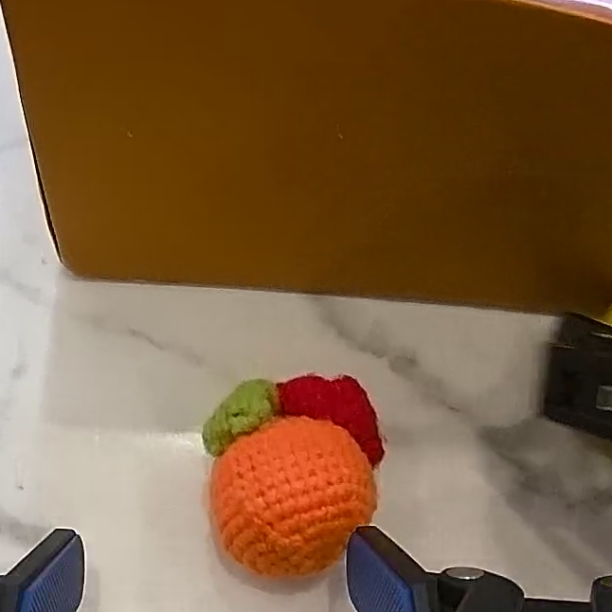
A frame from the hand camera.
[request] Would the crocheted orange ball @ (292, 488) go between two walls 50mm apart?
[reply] yep
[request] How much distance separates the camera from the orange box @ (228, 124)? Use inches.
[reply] approximately 6in
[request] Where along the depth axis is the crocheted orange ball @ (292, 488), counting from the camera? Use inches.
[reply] approximately 6in
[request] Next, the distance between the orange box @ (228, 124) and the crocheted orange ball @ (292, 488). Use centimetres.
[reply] approximately 8cm
